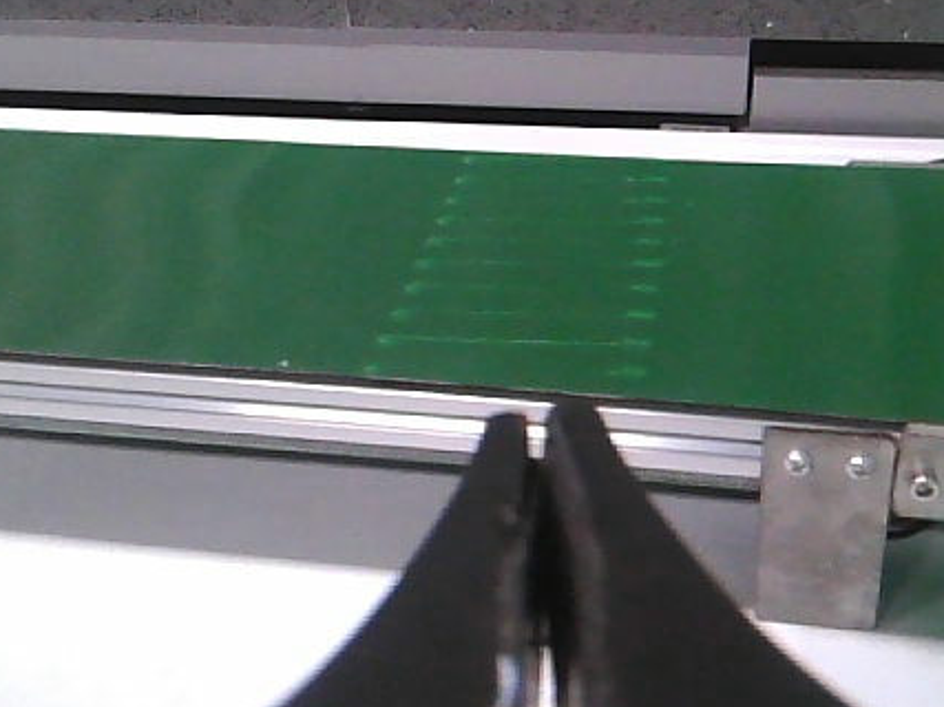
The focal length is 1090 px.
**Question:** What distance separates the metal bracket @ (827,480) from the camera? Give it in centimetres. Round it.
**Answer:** ~29 centimetres.

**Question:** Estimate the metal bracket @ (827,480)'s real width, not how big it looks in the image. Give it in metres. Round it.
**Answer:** ~0.03 metres.

